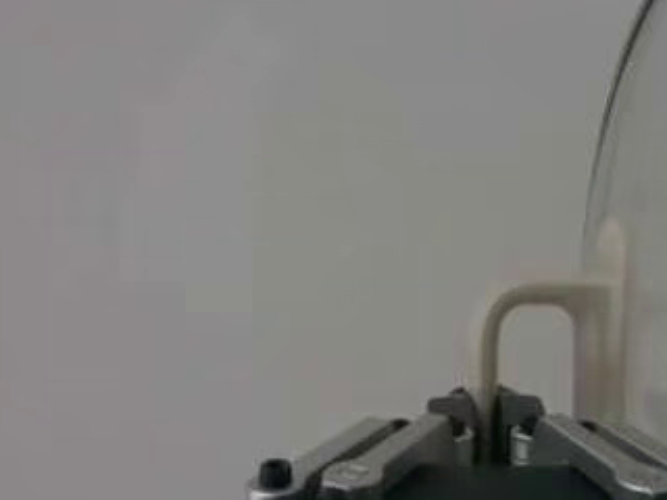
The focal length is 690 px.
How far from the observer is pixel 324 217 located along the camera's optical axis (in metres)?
0.572

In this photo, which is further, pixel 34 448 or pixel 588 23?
pixel 34 448

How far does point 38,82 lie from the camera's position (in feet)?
1.879

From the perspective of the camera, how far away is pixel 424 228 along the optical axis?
0.569m

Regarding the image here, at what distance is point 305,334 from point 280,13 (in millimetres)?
259

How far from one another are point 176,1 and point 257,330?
10.64 inches

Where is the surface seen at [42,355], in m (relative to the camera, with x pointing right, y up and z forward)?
(-0.227, -0.083, 0.597)

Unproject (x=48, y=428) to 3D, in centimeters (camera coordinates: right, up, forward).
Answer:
(-22.4, -14.3, 60.2)

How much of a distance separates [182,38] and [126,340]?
0.246 meters

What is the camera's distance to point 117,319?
59.3 cm

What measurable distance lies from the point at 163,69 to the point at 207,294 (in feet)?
0.599

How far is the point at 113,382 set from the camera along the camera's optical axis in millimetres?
597

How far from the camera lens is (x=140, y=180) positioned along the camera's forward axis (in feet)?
1.902

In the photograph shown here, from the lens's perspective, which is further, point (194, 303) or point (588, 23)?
point (194, 303)

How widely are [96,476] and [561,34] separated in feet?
1.717

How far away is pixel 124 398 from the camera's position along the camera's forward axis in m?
0.597

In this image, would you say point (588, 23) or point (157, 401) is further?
point (157, 401)

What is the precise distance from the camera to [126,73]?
1.875 feet

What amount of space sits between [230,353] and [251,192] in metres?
0.133

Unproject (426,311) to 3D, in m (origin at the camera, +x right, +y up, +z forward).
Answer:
(0.079, -0.051, 0.574)

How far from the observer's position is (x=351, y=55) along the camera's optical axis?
0.555 meters
